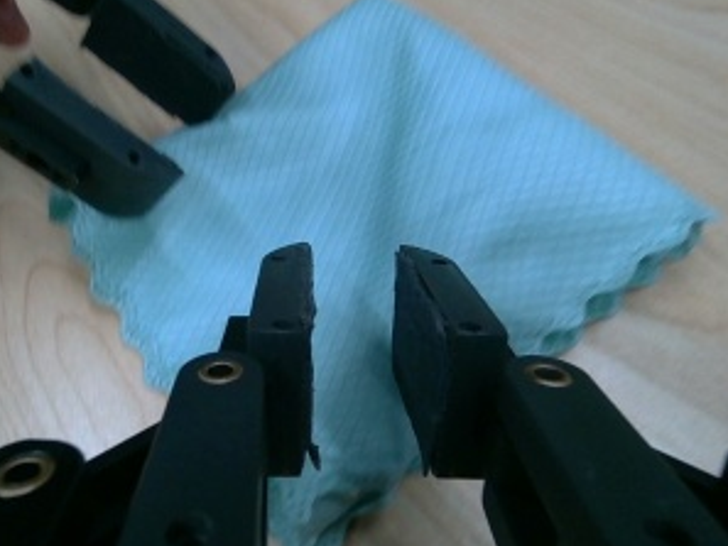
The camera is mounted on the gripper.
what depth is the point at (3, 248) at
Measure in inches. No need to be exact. 6in
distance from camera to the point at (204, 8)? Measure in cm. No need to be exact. 20cm
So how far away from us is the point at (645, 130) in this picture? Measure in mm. 159mm
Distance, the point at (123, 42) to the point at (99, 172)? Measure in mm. 43mm
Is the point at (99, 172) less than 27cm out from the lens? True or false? true
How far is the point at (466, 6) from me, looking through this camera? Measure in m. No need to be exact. 0.19m
